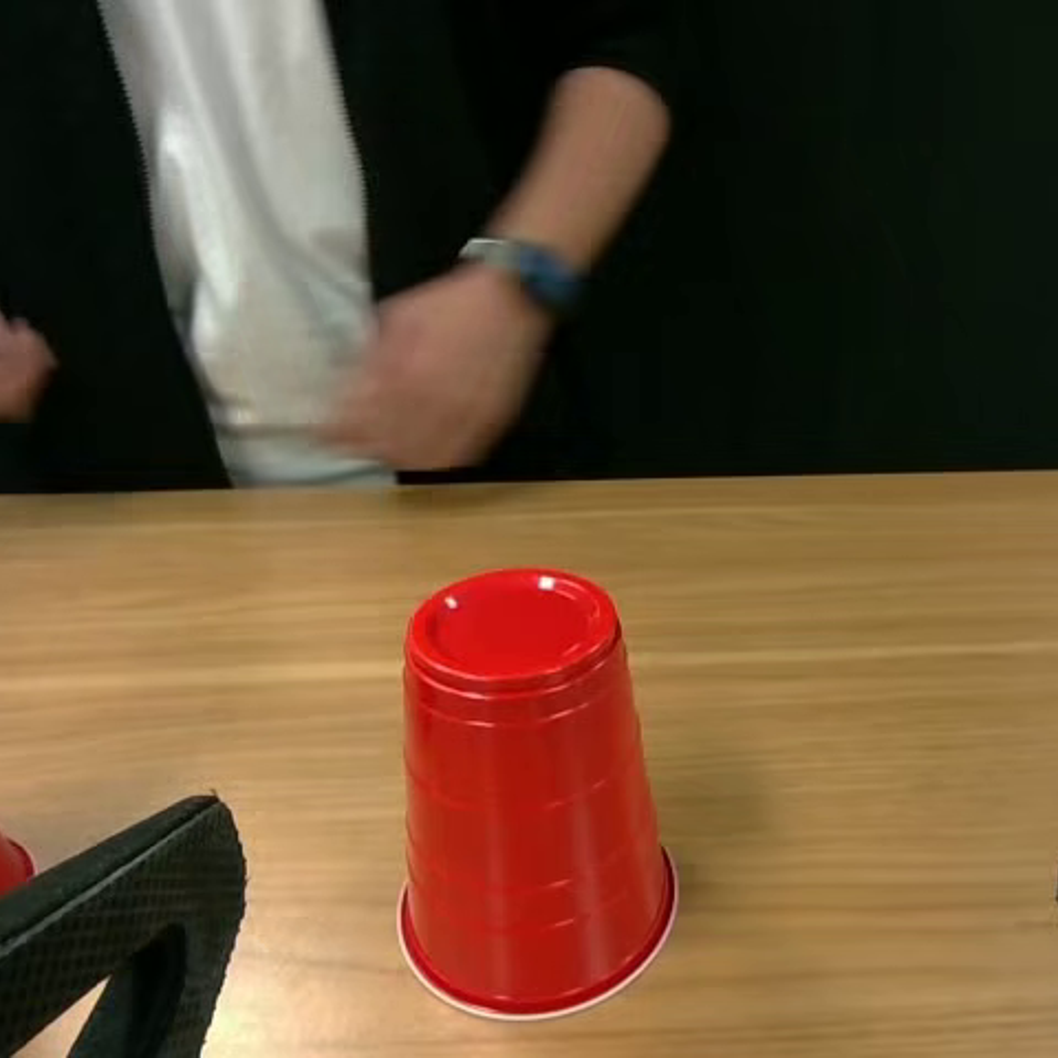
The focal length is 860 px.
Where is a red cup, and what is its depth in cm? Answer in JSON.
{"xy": [536, 909], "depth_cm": 24.9}
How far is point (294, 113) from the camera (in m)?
0.550
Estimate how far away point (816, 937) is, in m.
0.284
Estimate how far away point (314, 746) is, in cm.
37.4
